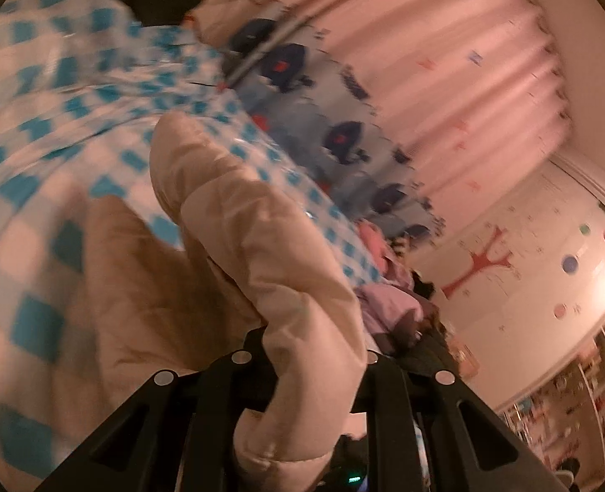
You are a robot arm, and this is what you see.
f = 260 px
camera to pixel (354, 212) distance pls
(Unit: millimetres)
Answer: Its depth is about 1271 mm.
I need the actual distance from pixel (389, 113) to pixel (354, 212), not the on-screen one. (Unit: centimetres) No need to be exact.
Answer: About 53 cm, straight-line.
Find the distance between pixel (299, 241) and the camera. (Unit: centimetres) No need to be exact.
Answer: That's 9 cm.
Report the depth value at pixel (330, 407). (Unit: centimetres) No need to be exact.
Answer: Somewhere near 6 cm.
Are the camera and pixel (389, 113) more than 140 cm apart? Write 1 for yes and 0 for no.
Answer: 0
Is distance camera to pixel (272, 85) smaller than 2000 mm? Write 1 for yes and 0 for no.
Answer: 1
